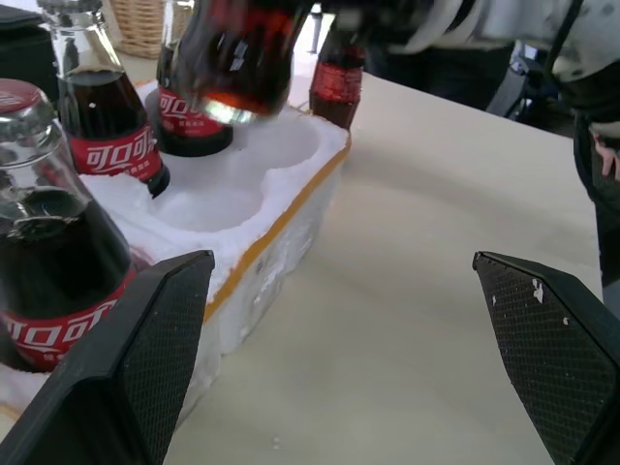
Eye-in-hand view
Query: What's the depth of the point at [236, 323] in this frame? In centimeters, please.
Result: 23.1 cm
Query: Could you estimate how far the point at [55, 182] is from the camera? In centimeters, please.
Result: 12.4 cm
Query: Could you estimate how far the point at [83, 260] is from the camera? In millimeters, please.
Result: 135 mm
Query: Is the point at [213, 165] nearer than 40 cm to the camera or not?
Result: Yes
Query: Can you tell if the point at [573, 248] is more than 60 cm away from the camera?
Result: No
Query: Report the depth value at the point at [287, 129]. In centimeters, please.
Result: 29.7 cm
